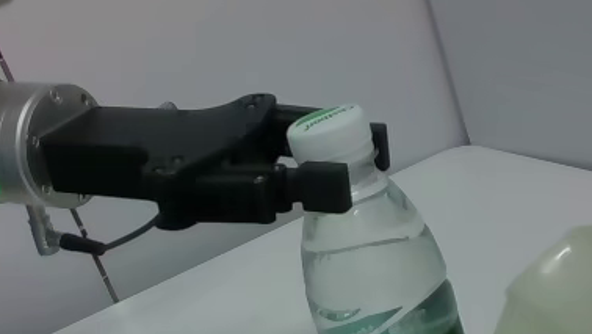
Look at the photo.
real length of the cap at (335, 134) ... 3.1 centimetres.
depth at the cap at (335, 134) ... 35.2 centimetres.
